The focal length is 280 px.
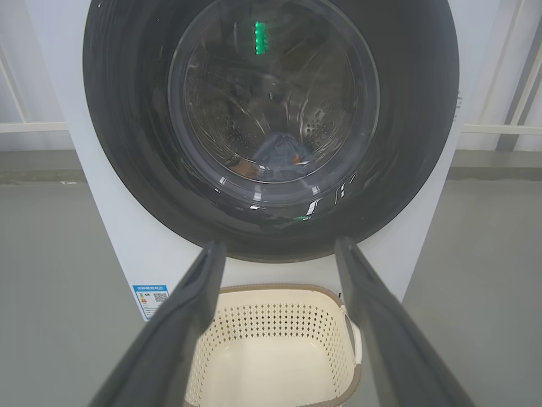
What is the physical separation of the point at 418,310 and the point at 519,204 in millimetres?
789

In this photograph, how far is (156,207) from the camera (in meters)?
0.418

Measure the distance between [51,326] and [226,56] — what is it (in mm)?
650

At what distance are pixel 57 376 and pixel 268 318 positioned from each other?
399 millimetres

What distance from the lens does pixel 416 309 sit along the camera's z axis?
1.986 ft

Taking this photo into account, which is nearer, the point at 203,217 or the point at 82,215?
the point at 203,217

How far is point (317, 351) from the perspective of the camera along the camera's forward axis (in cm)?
54.7

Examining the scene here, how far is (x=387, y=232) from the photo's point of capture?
48.7 centimetres

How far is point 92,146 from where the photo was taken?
0.398m

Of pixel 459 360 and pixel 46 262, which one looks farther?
pixel 46 262

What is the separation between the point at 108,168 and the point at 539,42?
5.340ft

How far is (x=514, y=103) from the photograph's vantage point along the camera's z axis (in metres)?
1.169

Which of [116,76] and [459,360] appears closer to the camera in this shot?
[116,76]

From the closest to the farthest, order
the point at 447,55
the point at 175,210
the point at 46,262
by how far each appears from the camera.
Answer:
the point at 447,55
the point at 175,210
the point at 46,262

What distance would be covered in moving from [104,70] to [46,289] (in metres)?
0.609

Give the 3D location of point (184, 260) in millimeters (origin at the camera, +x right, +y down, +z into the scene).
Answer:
(-154, 104, 509)

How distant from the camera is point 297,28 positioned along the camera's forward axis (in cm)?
33.7

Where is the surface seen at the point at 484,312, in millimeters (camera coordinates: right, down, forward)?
(484, 250, 589)

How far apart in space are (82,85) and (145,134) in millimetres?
95

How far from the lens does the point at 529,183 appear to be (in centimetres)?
115.7

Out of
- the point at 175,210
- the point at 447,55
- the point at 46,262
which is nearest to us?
the point at 447,55

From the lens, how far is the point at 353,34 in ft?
1.062

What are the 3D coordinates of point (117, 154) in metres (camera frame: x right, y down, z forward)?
(-0.202, -0.065, 0.373)
